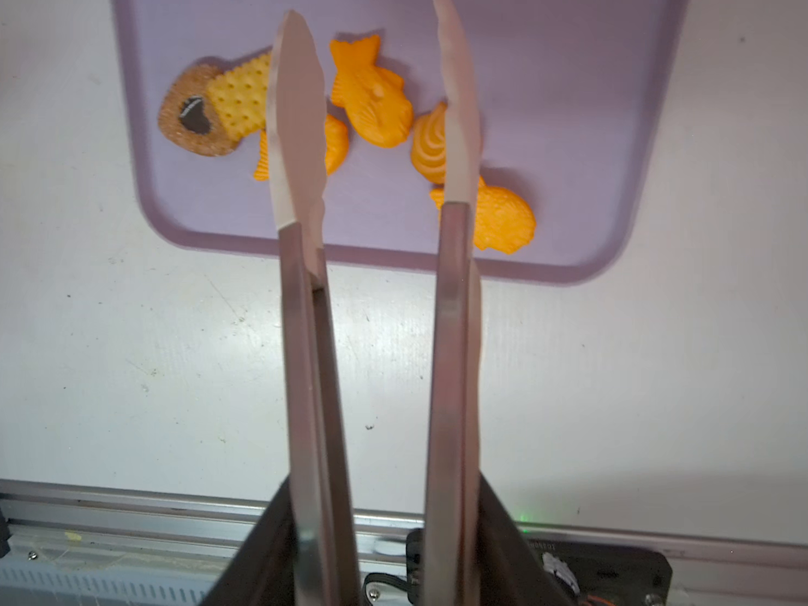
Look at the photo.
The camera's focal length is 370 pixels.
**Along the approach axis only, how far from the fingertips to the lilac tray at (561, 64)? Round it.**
Around 17 cm.

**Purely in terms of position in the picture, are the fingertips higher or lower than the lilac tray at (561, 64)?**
Lower.

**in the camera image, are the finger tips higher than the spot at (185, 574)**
Yes.

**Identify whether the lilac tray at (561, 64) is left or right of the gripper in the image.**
Right.

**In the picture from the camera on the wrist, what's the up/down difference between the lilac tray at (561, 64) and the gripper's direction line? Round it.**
10 cm up.

